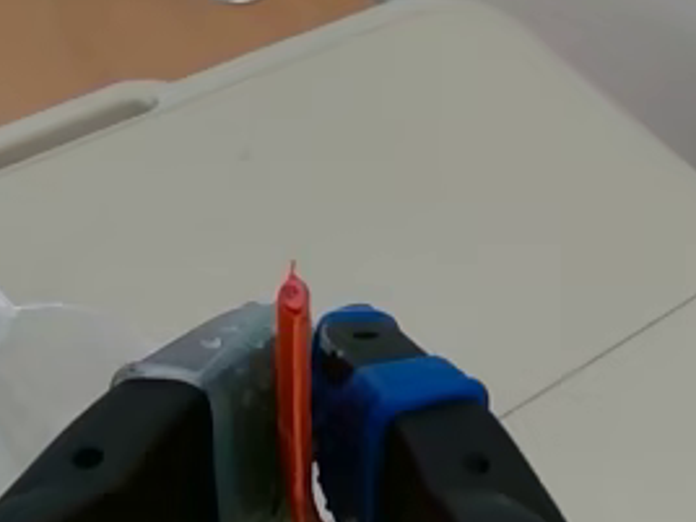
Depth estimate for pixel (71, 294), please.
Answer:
Around 48.5 centimetres.
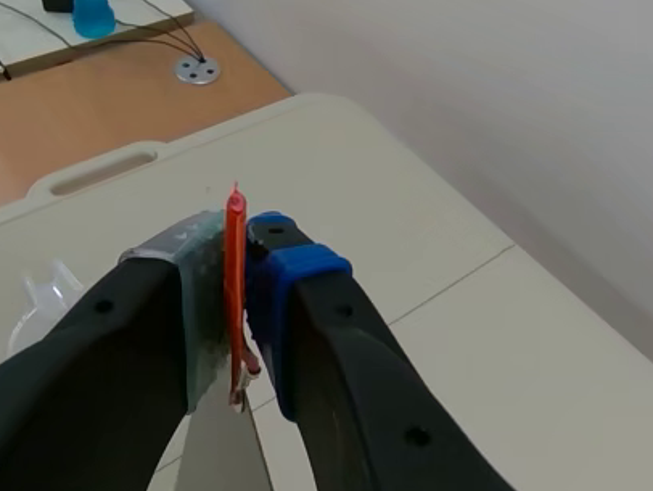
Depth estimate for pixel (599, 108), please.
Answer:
Around 61.3 centimetres.
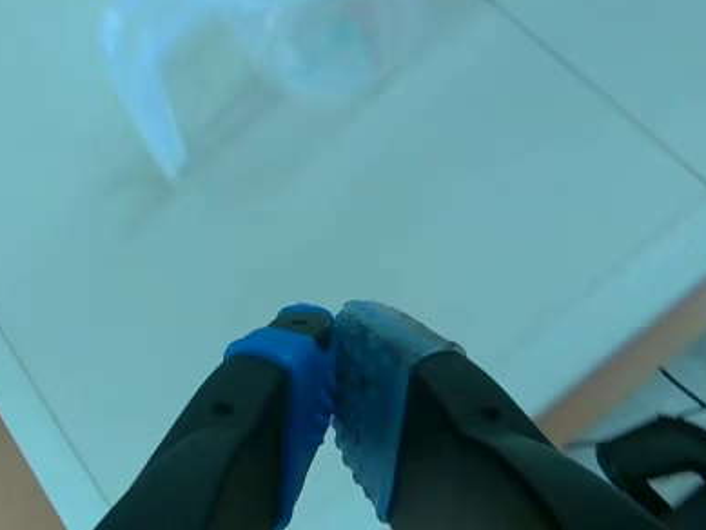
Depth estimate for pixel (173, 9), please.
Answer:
Around 24.8 centimetres.
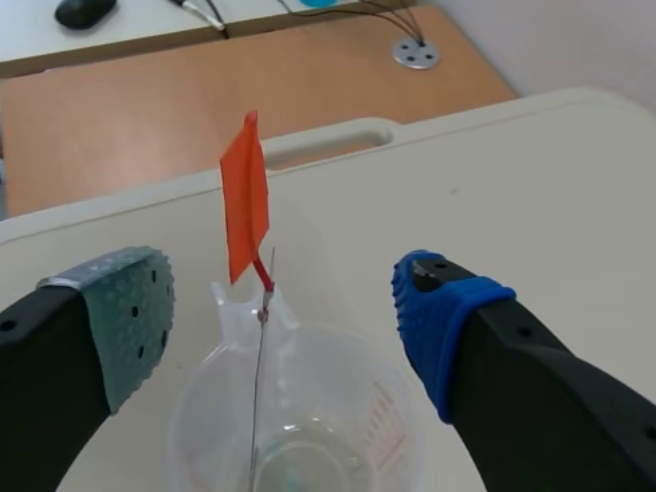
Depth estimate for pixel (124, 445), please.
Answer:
Around 26.7 centimetres.
